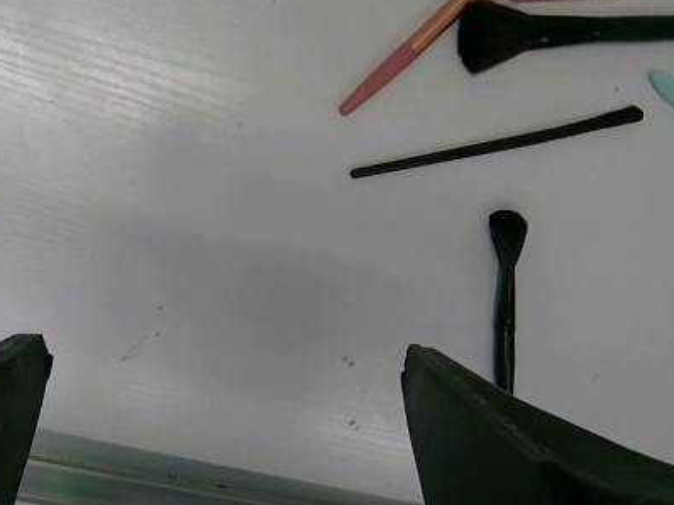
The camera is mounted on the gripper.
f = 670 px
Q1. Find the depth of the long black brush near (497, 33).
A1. 365mm

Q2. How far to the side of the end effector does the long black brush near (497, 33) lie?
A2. right: 142mm

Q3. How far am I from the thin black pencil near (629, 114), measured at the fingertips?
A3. 353mm

